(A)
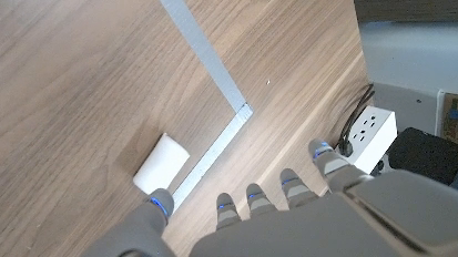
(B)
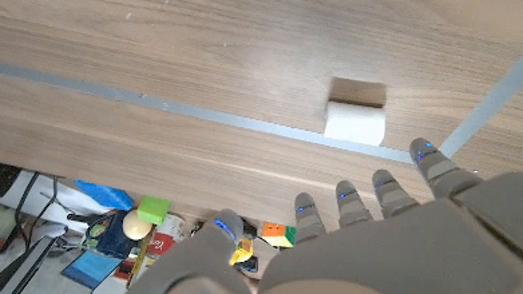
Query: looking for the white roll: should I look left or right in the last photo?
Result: Right
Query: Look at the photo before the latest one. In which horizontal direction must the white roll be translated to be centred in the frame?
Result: Right
